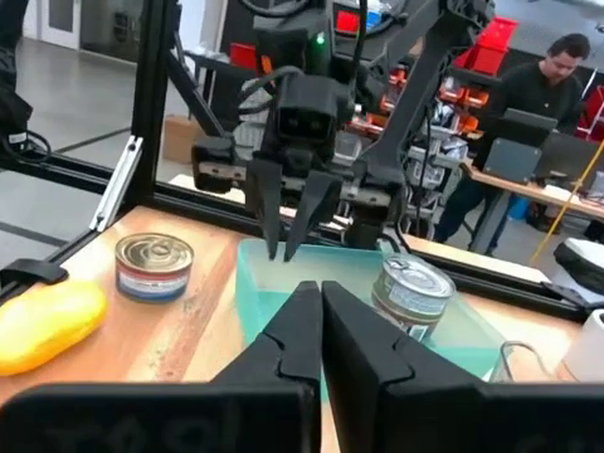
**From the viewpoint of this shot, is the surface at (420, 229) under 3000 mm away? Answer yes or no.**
yes

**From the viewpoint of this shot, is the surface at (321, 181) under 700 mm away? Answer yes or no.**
yes

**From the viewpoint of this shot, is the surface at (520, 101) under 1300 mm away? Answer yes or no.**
no

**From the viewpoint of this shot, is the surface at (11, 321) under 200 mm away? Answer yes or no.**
no

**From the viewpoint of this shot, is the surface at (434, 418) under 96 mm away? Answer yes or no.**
yes

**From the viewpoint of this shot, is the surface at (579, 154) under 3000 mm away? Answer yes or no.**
yes

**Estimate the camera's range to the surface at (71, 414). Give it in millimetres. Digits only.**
34

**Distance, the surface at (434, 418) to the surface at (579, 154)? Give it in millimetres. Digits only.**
2431

